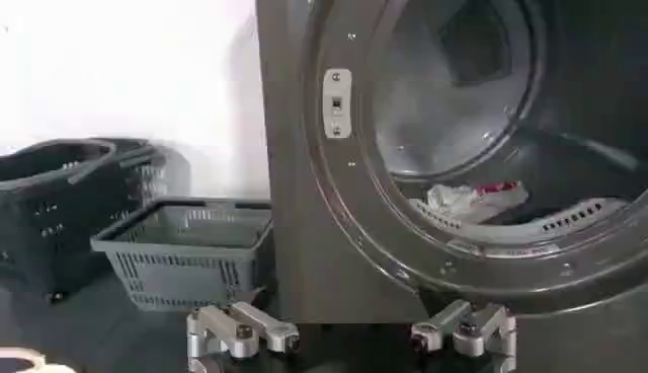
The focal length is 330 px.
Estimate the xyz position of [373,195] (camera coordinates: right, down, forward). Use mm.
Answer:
(6, 1, 42)

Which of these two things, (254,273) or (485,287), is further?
(254,273)

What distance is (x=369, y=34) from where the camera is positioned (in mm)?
35

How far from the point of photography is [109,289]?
0.09 metres

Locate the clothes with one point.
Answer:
(471, 199)

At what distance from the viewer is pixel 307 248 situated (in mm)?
44

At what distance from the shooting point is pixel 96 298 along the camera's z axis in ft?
0.29

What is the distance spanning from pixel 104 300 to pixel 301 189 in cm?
7.9

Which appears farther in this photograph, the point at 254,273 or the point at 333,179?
the point at 254,273

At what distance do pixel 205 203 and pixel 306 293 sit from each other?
6.7cm

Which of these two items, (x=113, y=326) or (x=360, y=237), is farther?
(x=113, y=326)

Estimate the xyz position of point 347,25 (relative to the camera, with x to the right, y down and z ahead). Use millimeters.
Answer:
(3, -17, 35)

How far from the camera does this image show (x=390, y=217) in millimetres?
43

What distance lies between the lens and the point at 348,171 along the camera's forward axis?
41 mm

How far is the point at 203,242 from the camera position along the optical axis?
0.10 meters

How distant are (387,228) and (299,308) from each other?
0.02 metres

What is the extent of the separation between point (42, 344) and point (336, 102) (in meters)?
0.09

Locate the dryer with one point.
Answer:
(305,204)

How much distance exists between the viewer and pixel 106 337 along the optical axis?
2.98 inches
